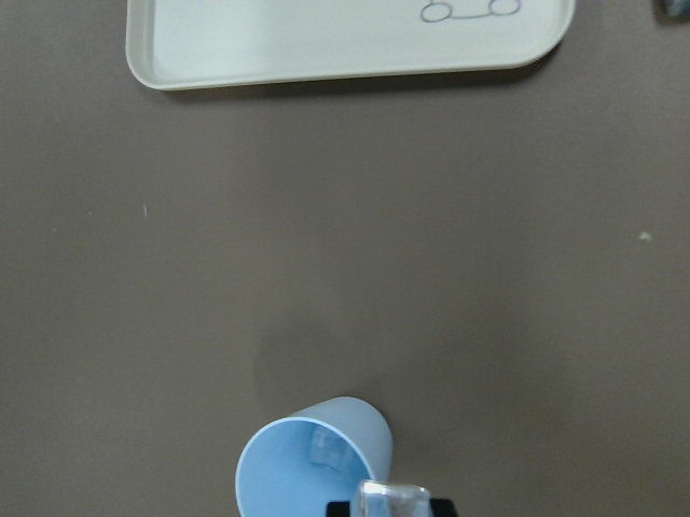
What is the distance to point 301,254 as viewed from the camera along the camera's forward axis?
0.340 m

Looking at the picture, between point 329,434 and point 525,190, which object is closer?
point 525,190

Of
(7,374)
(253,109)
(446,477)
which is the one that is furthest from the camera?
(7,374)

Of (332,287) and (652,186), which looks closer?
(652,186)

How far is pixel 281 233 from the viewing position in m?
0.345

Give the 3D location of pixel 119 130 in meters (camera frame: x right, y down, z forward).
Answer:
(-0.176, -0.098, 0.385)

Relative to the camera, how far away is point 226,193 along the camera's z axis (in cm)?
35.7

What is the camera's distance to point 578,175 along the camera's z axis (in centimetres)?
29.0

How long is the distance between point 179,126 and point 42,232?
0.150 meters

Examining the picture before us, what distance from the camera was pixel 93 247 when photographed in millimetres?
391

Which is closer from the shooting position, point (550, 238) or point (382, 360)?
point (550, 238)

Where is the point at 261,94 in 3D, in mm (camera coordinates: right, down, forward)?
(-60, -115, 350)

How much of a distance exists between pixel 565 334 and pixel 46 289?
0.389 meters

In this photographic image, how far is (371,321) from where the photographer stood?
325 mm

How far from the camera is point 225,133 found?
0.358 meters

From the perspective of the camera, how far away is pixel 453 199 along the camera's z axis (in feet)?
1.020

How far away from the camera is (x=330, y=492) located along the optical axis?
31.2 centimetres

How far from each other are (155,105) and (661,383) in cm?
38.2

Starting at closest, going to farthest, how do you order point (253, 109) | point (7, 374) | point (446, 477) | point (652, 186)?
point (652, 186), point (446, 477), point (253, 109), point (7, 374)

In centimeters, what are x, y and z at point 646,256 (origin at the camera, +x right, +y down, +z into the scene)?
(16.8, 0.0, 27.9)

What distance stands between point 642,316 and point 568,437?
0.082 meters

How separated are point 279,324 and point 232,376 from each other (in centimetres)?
5.3

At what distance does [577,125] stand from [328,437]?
24.5cm
